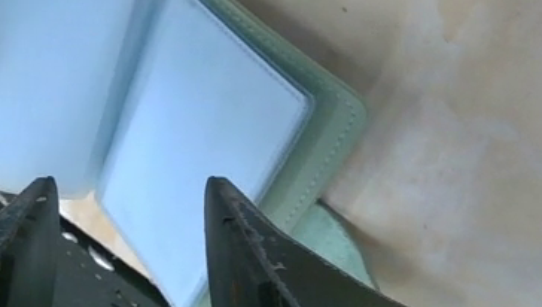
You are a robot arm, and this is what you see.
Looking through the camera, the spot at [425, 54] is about 17.2 cm away.
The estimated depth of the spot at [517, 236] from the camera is 17.7 cm.
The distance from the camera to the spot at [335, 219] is 19.9 cm.
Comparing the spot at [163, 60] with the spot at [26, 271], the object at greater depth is the spot at [163, 60].
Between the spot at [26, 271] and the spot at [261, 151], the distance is 9.6 cm.
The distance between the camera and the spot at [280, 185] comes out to 18.4 cm.
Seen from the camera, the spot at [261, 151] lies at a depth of 18.1 cm.
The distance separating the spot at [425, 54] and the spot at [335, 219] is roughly 5.6 cm.
